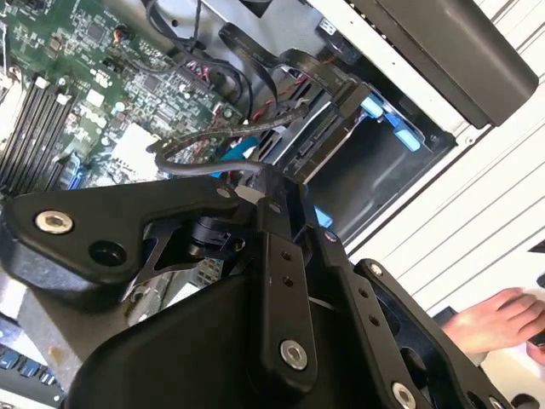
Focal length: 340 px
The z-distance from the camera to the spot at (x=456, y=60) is sixteen centimetres.
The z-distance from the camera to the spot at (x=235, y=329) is seven centimetres.
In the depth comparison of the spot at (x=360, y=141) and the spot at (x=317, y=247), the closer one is the spot at (x=317, y=247).
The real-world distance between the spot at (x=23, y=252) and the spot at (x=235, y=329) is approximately four centimetres.
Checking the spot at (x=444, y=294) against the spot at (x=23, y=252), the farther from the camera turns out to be the spot at (x=444, y=294).
